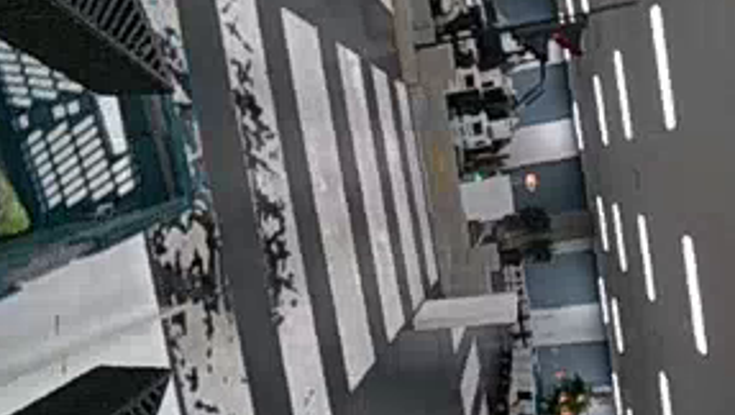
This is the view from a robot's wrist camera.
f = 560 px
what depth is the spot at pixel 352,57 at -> Roughly 436 cm
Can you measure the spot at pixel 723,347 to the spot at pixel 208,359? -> Roughly 503 cm
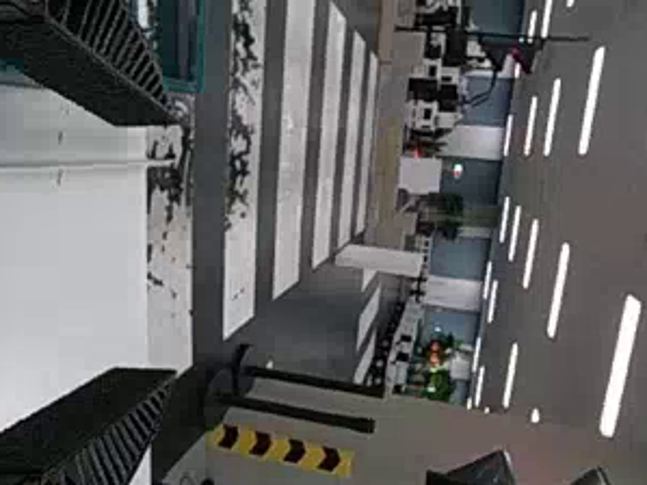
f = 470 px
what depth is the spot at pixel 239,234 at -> Roughly 266 cm
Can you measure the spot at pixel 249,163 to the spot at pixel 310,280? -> Roughly 171 cm
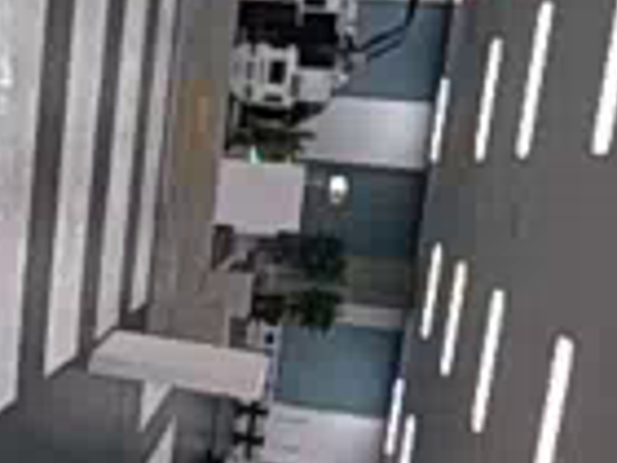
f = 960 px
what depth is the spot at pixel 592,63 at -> Roughly 696 cm
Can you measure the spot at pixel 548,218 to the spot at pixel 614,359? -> Roughly 215 cm
